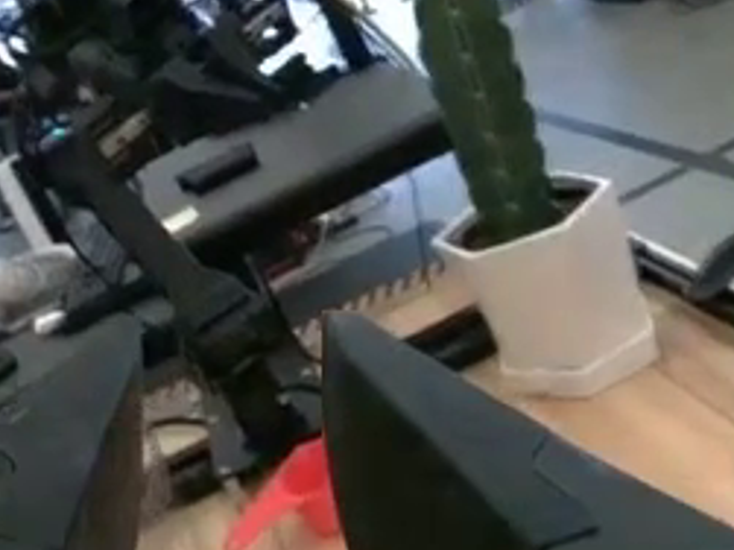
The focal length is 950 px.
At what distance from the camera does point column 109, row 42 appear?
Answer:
64.6 centimeters.
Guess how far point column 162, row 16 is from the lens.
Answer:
61.5 centimeters.
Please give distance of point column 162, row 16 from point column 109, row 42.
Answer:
5.5 centimeters.
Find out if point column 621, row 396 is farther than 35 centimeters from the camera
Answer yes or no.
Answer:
Yes.
